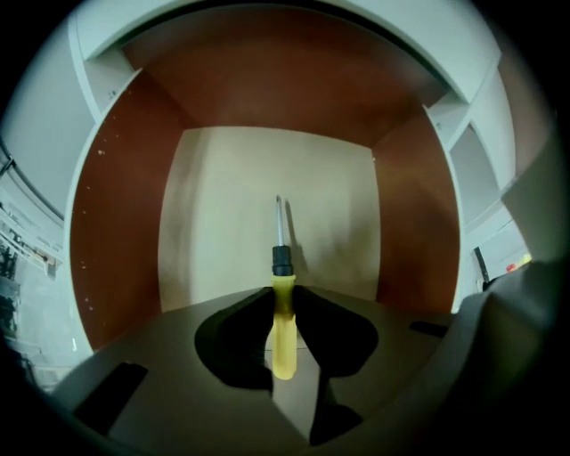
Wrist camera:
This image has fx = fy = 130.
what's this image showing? A wrist or gripper camera view of black gripper fingers with a yellow-handled screwdriver between them, over an open bin with reddish-brown walls and a pale bottom.
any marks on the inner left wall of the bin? Yes, there are a few small pale specks on the reddish-brown surface.
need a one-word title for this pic Screwdriver
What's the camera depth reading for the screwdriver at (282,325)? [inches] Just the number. 3.9
